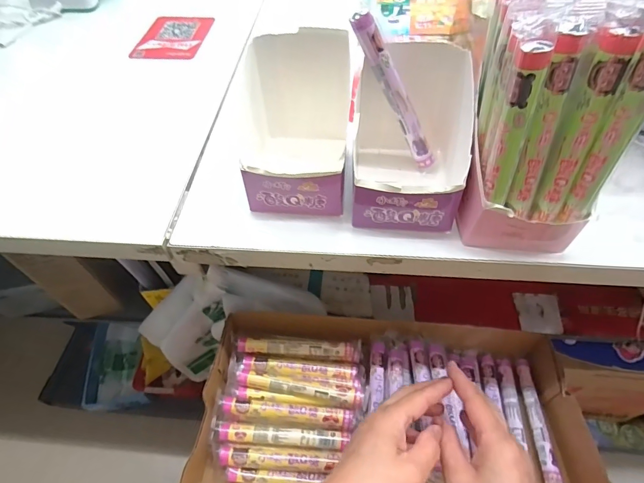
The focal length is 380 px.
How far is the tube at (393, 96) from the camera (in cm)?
31.1
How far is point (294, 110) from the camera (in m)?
0.279
